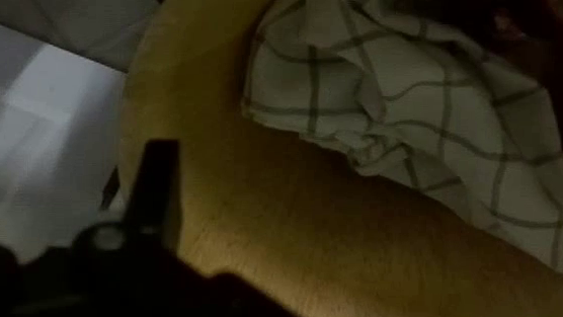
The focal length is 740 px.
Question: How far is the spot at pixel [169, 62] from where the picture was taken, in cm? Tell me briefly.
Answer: Relative to the camera, the spot at pixel [169, 62] sits at a depth of 33.6 cm.

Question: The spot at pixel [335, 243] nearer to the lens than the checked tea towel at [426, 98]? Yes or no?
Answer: no

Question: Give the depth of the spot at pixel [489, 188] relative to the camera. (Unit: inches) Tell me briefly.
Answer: Along the camera's viewing axis, the spot at pixel [489, 188] is 16.1 in out.

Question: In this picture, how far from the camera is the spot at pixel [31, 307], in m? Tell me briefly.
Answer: The distance from the camera to the spot at pixel [31, 307] is 0.110 m.

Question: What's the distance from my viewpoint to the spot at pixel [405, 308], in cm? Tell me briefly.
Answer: The spot at pixel [405, 308] appears at a camera distance of 44.0 cm.

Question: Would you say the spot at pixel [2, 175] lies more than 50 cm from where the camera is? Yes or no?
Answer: yes

